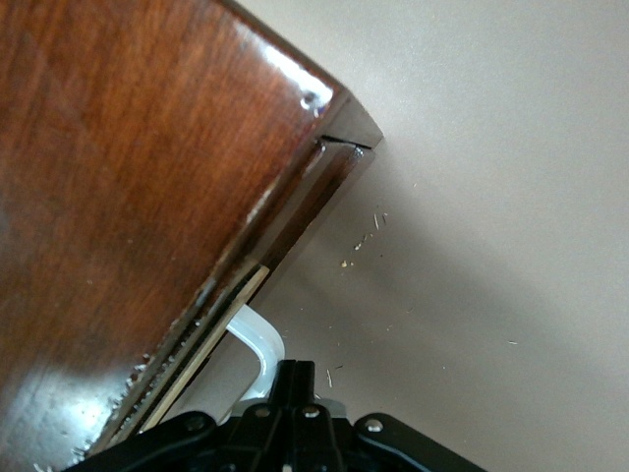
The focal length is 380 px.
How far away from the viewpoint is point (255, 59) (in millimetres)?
79

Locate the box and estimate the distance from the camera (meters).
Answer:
(128, 197), 0.091 meters

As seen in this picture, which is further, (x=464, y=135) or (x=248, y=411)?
(x=464, y=135)

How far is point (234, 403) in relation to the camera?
1.161 ft

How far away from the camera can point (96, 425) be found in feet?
0.362

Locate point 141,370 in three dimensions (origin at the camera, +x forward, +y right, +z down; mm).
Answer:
(102, -48, 35)

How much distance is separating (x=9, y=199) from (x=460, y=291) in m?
0.275

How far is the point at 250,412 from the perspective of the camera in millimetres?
116

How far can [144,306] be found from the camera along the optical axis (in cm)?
9.8

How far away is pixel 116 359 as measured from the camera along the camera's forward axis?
0.103 m

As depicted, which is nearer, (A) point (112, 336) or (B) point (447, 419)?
(A) point (112, 336)

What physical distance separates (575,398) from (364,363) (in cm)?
16.4

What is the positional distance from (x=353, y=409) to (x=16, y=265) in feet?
0.957

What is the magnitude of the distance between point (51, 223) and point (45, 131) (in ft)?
0.076

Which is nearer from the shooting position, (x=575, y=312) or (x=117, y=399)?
(x=117, y=399)

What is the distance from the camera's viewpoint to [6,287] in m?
0.105

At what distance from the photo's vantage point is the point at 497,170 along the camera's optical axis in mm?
266

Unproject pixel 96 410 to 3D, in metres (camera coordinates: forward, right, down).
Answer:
(0.109, -0.064, 0.049)
